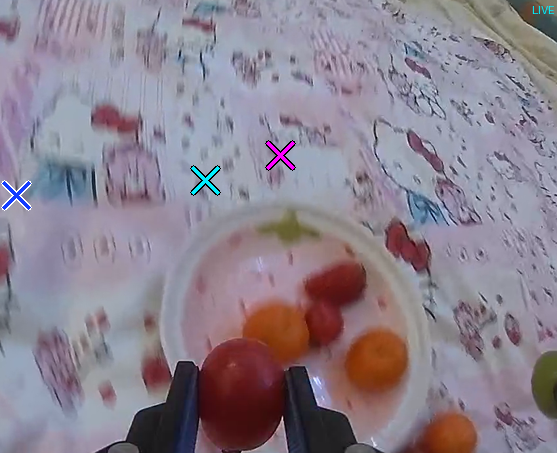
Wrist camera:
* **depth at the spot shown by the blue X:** 9 inches
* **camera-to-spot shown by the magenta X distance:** 14 inches
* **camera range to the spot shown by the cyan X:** 12 inches
